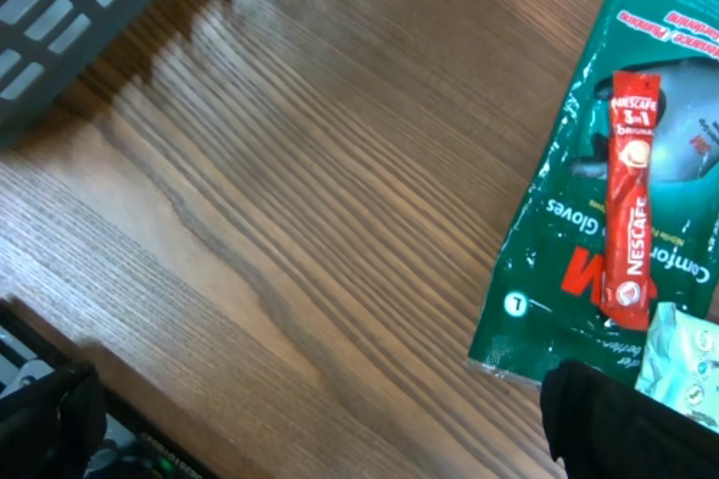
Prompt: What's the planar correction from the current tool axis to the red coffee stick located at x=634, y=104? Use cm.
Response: 18.5 centimeters to the right, 1.2 centimeters up

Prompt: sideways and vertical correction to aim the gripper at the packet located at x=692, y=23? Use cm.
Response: 22.4 centimeters to the right, 5.6 centimeters up

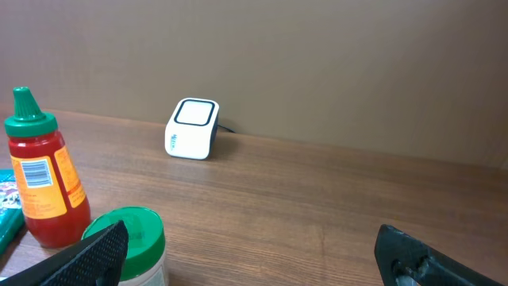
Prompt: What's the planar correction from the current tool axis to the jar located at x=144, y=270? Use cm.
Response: 8.5 centimeters to the left, 10.5 centimeters down

